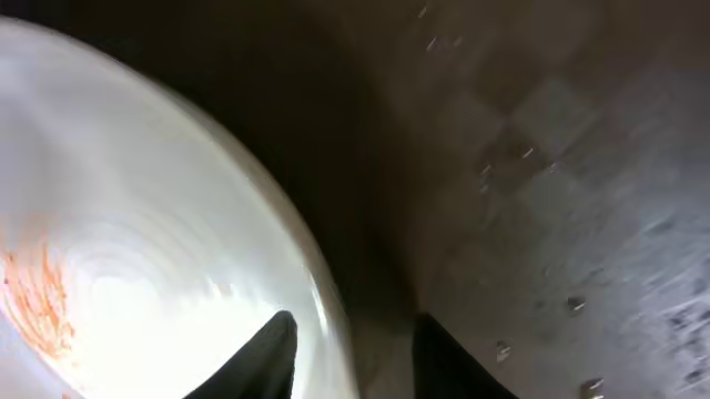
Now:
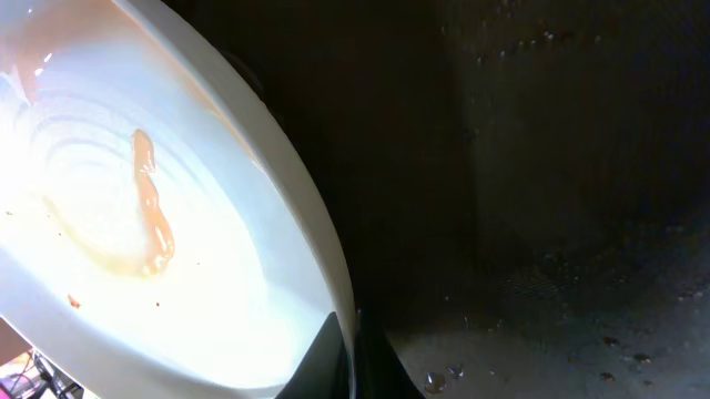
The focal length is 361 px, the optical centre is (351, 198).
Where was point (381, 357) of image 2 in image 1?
on the gripper
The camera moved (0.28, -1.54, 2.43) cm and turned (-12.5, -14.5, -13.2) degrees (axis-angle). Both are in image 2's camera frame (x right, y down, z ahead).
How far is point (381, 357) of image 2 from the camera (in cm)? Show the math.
Same point in image 1: it moves with the camera, so can't triangulate
Depth ≈ 6.8 cm
